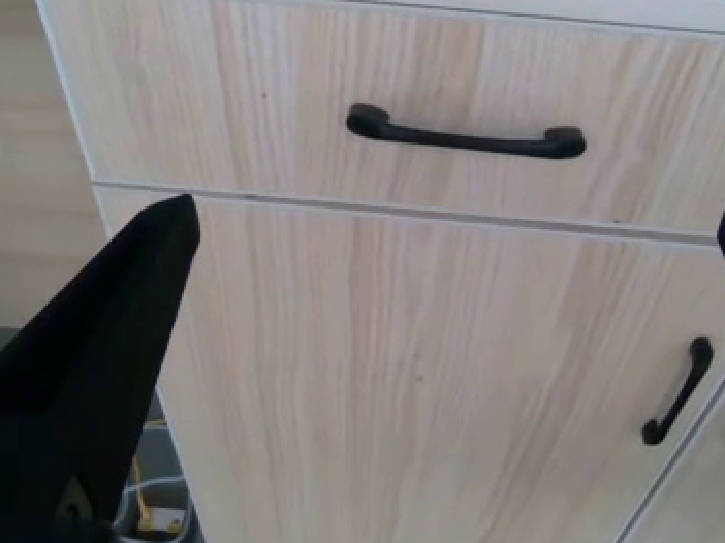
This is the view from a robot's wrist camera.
The surface at x=674, y=108 lies at a distance from the surface at x=401, y=327 of about 25 centimetres.
The camera sees the surface at x=401, y=327 at a depth of 50 centimetres.
From where the picture was taken, the surface at x=11, y=73 is about 90 centimetres away.
The distance from the camera to the surface at x=639, y=308 is 46 centimetres.
Seen from the camera, the surface at x=490, y=358 lies at a depth of 52 centimetres.
The depth of the surface at x=674, y=108 is 34 centimetres.
In the real scene, the surface at x=11, y=73 and the surface at x=376, y=93 are separated by 74 centimetres, point to point.
In camera coordinates, the surface at x=376, y=93 has a depth of 36 centimetres.
